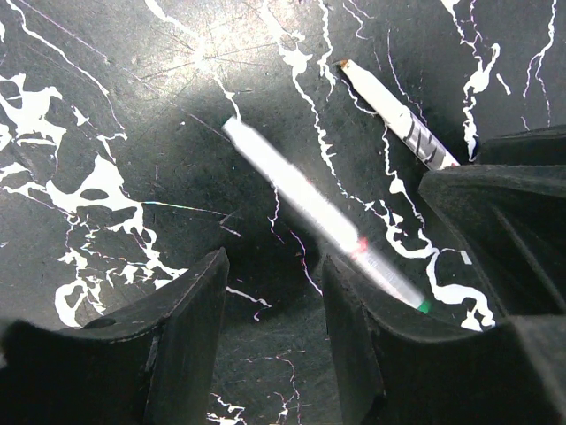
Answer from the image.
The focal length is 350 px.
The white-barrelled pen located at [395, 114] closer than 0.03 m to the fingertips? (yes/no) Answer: No.
